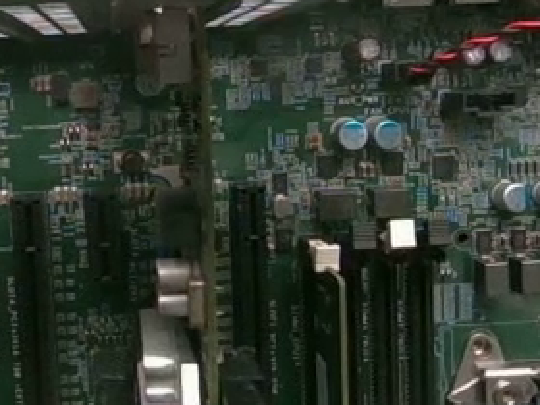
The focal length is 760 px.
The depth of the green motherboard at x=37, y=153 is 21 cm.
In this image, the depth of pixel x=103, y=153 is roughly 21 cm.
Pixel x=405, y=382 is at a depth of 24 cm.
